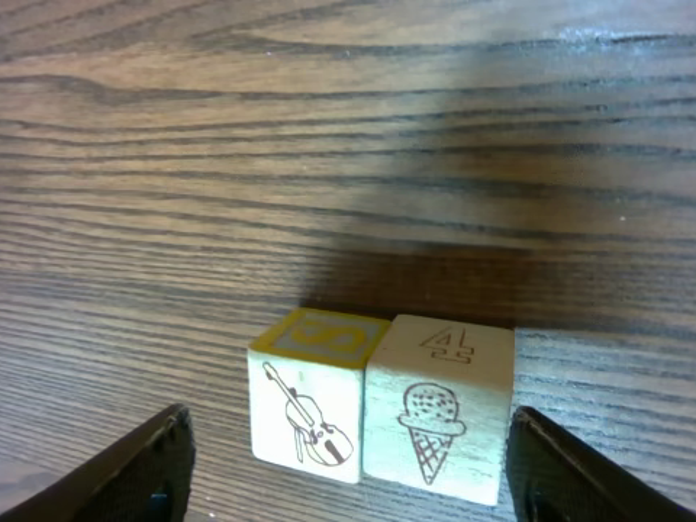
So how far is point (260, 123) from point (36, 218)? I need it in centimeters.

Close to 9.7 centimeters.

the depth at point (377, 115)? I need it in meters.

0.116 meters, roughly.

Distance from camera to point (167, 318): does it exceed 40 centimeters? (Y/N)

N.

